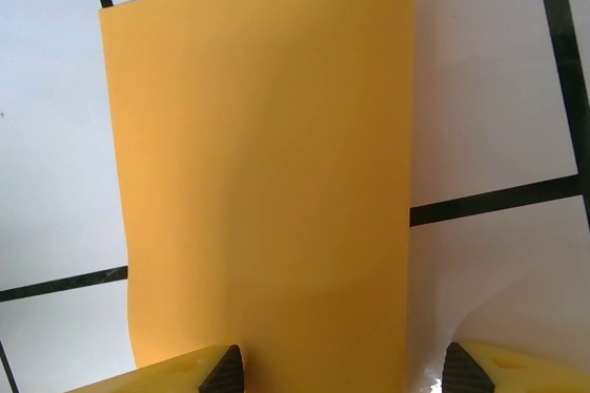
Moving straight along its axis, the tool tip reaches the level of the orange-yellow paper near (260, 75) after 30 millimetres.
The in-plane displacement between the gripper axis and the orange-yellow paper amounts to 19 millimetres to the left and 58 millimetres up.
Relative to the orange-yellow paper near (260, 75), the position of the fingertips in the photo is lower.
